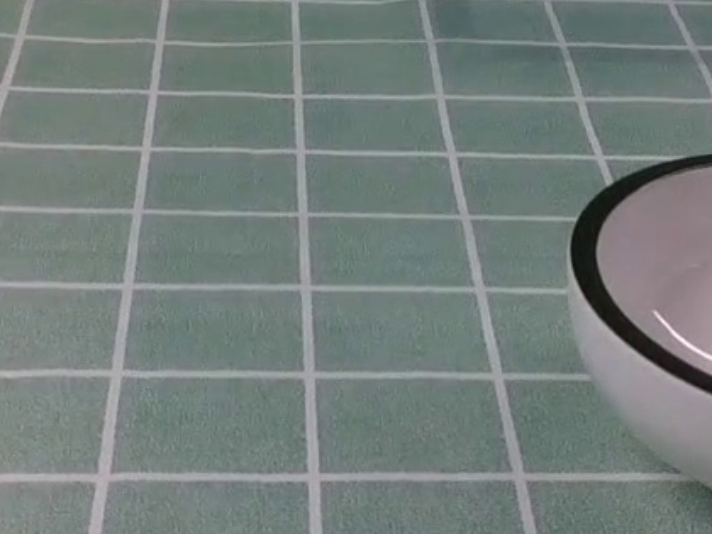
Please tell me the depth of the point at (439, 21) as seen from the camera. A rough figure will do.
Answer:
560 millimetres
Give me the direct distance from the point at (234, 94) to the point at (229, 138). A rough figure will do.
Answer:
30 millimetres
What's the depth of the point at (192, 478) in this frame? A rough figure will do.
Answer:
344 millimetres
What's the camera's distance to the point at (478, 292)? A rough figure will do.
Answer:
413 millimetres
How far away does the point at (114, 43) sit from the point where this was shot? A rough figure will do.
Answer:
532 millimetres
